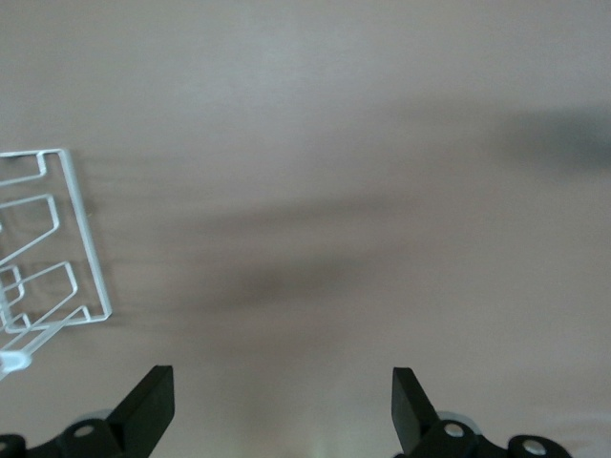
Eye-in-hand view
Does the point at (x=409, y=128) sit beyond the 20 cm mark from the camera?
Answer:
yes
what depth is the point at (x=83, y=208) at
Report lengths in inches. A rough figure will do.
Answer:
Looks like 18 in.
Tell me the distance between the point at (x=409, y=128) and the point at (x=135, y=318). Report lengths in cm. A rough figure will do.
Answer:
The distance is about 44 cm.
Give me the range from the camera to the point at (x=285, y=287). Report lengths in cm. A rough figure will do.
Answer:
I'd estimate 51 cm.
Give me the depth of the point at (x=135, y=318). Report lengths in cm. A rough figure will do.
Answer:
It's 50 cm away.
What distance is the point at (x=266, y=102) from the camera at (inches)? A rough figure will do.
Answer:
Somewhere near 17 in.
